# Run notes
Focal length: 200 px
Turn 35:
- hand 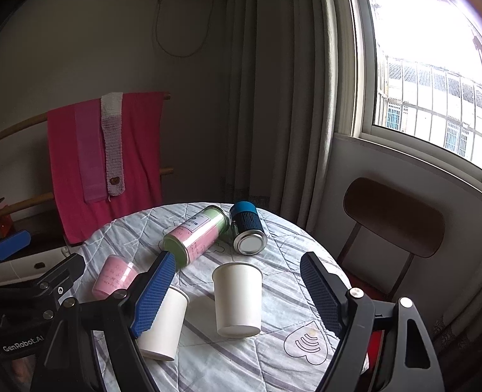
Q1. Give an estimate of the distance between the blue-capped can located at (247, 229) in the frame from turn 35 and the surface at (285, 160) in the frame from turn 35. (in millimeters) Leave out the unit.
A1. 664

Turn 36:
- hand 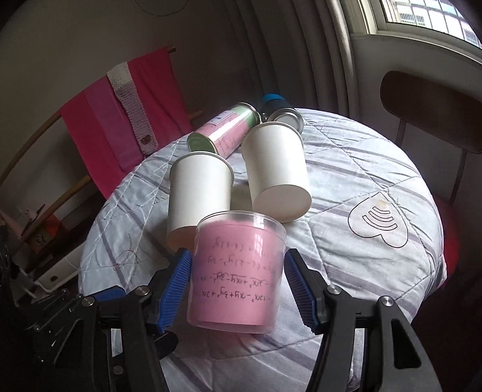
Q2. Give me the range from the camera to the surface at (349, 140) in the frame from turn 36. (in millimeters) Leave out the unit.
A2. 265

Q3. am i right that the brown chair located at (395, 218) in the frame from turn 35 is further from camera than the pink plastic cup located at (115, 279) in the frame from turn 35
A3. Yes

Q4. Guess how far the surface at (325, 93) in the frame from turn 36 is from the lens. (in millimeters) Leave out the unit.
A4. 709

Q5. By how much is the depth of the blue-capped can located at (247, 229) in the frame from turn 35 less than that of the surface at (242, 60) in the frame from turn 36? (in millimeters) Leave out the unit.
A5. 860

